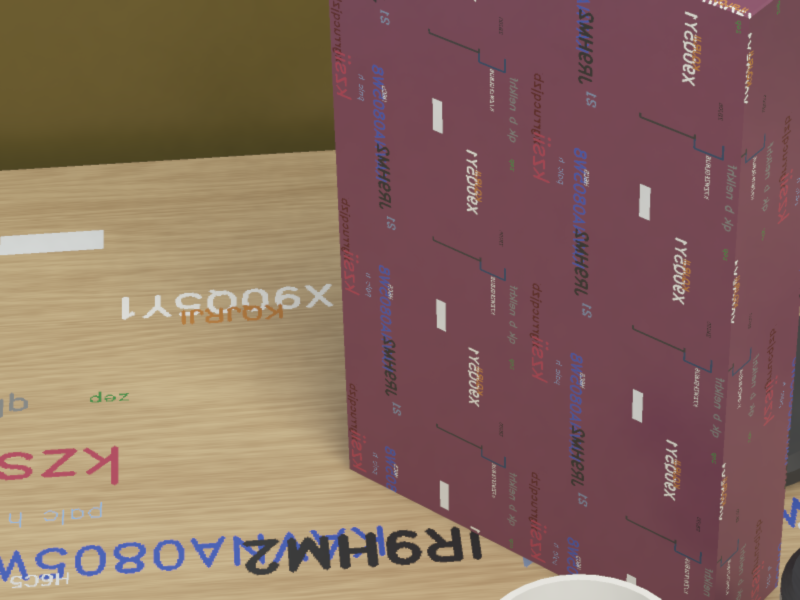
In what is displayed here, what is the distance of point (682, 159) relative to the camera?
1072 millimetres

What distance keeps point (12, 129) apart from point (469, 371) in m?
0.40

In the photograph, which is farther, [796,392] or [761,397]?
[796,392]

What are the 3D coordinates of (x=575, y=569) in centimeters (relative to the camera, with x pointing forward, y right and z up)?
(123.7, 7.7, -11.8)

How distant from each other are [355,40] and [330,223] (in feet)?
1.03

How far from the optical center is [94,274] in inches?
56.43

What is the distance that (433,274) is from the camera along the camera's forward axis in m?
1.20

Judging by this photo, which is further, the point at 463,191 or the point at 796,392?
the point at 796,392

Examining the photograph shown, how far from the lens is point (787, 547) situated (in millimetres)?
1258

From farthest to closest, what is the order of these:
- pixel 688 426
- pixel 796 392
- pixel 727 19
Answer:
pixel 796 392, pixel 688 426, pixel 727 19

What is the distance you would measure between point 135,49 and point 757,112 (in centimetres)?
52.2

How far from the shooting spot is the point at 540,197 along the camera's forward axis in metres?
1.13

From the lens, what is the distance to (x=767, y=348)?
1135mm

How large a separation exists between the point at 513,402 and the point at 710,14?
0.24m

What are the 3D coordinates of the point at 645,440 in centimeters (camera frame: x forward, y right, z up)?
(116.5, 10.1, -5.8)

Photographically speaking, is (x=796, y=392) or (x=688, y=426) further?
(x=796, y=392)

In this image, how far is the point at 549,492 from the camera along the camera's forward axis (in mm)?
1222

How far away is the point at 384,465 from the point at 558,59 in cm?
27.0

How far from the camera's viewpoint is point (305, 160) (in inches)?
59.47

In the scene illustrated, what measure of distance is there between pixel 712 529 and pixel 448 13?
0.787ft

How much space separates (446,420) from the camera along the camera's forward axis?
48.93 inches

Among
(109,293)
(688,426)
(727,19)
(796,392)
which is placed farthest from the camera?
(109,293)

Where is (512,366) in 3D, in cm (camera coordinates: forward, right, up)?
(119.6, 4.7, -2.8)
